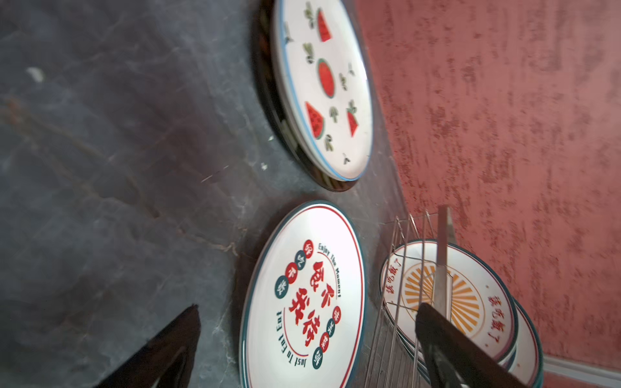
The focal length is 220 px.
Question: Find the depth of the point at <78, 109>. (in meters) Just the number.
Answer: 0.109

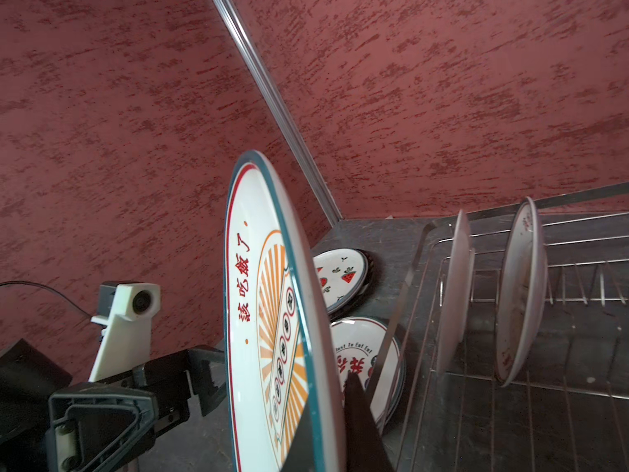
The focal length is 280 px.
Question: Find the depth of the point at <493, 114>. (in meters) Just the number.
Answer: 0.458

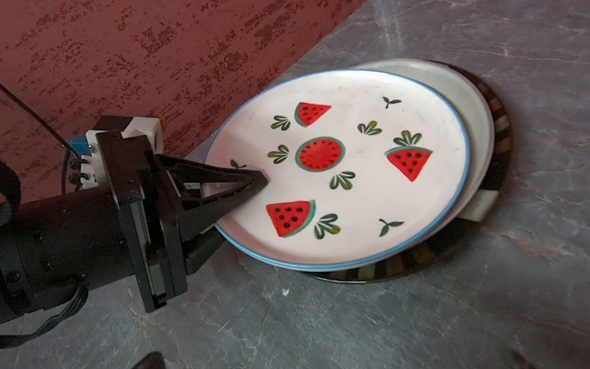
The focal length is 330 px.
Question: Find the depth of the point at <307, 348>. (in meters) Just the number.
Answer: 0.232

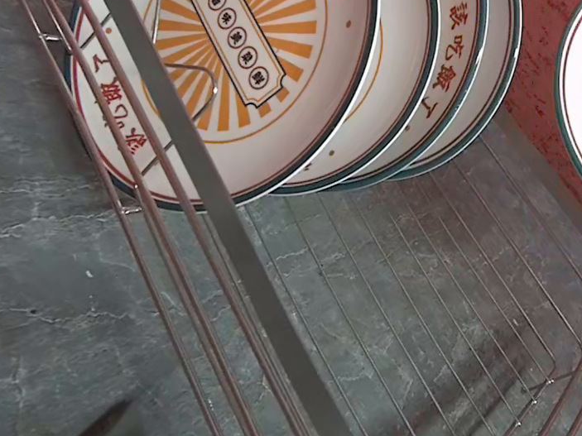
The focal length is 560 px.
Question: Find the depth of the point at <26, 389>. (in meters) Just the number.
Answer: 0.260

